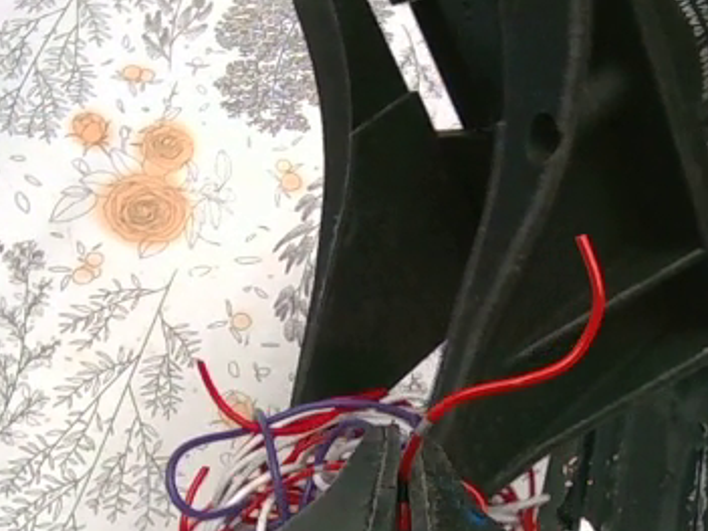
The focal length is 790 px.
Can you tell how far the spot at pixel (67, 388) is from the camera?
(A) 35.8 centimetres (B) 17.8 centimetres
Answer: A
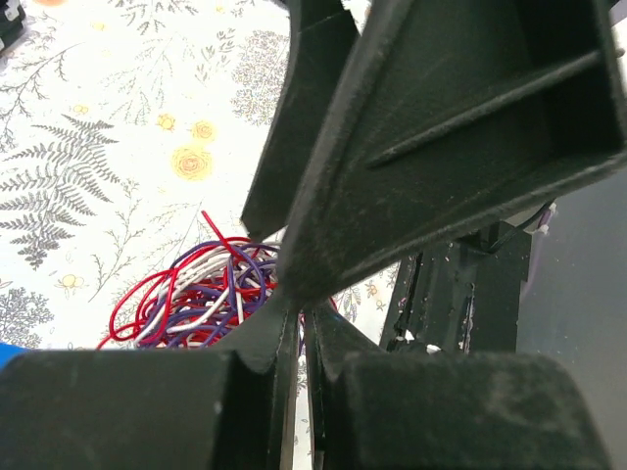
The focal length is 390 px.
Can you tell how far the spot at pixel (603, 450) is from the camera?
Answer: 3.0 centimetres
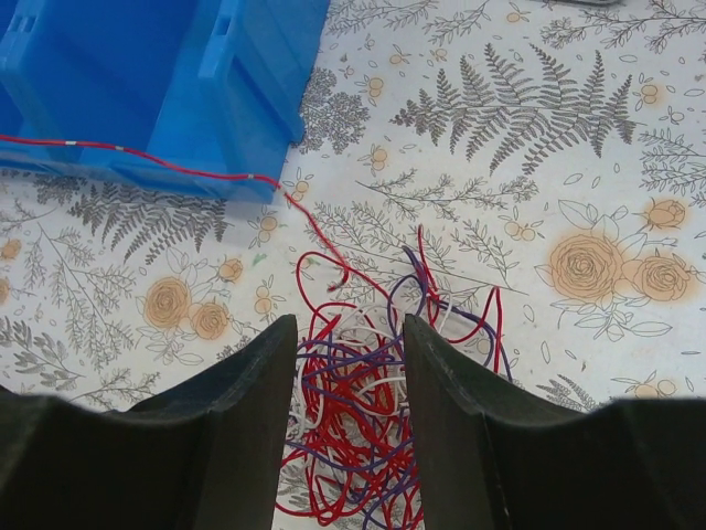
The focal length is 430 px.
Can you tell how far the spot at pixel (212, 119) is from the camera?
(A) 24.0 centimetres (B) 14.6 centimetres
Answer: A
